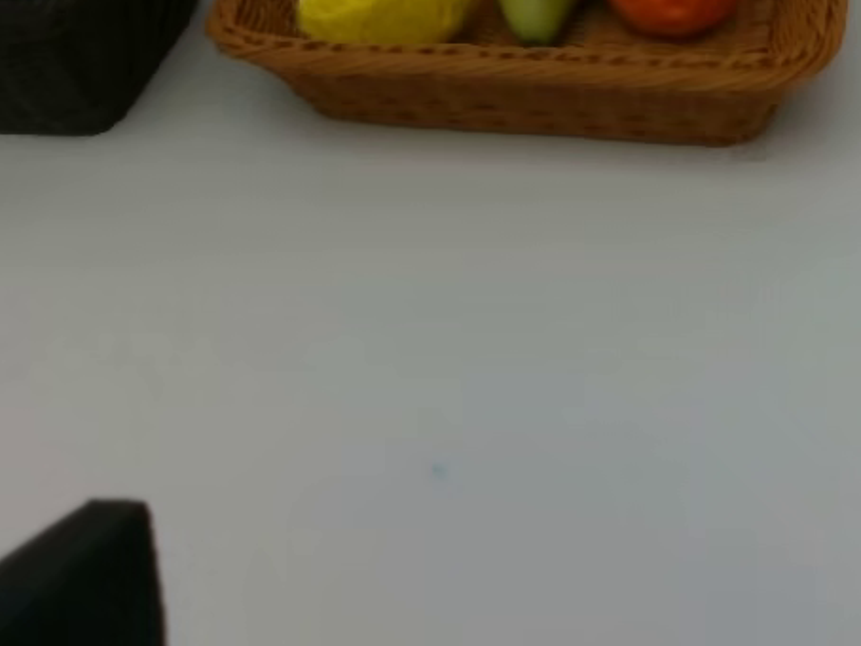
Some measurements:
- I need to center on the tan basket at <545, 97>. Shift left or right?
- The answer is left.
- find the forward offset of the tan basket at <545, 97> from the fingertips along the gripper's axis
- Approx. 0.430 m.
